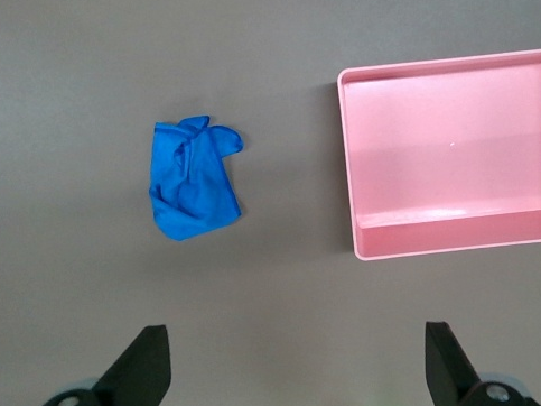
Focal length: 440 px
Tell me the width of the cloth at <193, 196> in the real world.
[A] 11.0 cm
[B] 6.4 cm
A
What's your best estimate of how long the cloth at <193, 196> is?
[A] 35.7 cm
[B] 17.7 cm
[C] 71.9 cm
B
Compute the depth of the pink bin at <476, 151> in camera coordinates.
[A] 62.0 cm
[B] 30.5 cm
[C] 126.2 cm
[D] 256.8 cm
A
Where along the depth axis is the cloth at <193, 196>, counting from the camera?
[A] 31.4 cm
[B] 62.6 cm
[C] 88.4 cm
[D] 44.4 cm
B
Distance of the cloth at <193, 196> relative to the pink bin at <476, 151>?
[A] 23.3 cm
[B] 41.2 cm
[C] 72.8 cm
B
